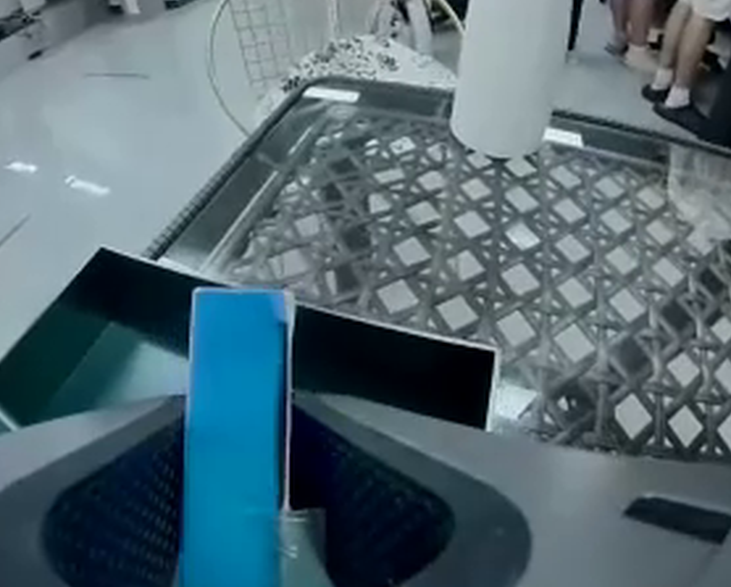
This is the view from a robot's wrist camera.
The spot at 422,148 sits 374 mm from the camera.
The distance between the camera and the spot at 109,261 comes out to 211 mm.
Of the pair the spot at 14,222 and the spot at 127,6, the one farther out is the spot at 127,6.
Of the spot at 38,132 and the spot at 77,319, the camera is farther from the spot at 38,132.
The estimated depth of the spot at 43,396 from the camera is 192 mm.
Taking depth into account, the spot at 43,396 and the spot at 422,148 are 370 mm apart.
